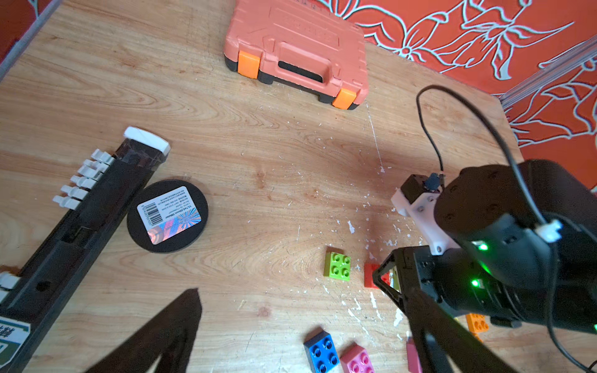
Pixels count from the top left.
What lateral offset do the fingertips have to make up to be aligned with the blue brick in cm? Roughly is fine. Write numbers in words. right: two centimetres
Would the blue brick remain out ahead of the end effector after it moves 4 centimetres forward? yes
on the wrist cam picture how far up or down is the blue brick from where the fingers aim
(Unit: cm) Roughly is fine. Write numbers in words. down: nineteen centimetres
